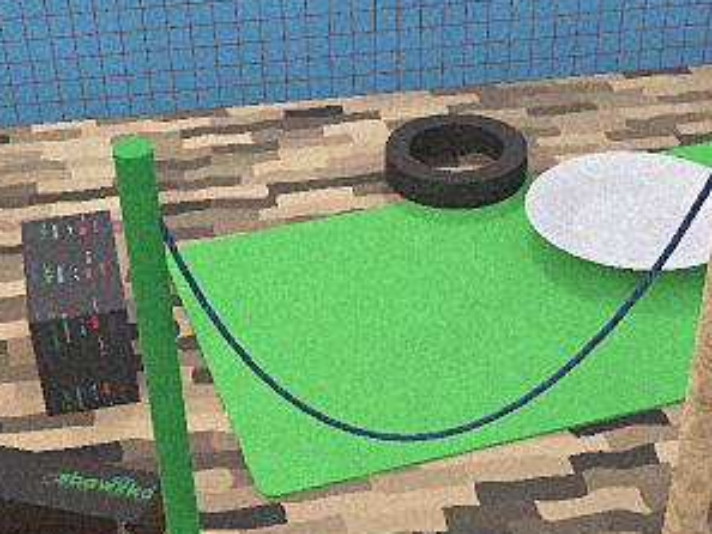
Could you estimate how far the plate located at (624, 209) is from the camera in m? Number only.
Answer:
1.054
does the box located at (77, 314) sit further than 0.4 m away from the lens
Answer:
Yes.
The spot at pixel (590, 528) — depth in m? Number only.
Answer:
0.782
closer one? the spot at pixel (430, 125) / the spot at pixel (82, 226)
Answer:
spot at pixel (82, 226)
Measure how far the box located at (77, 314) and the plate located at (624, 209) are from each other. (in m) Number only.
Answer:
0.441
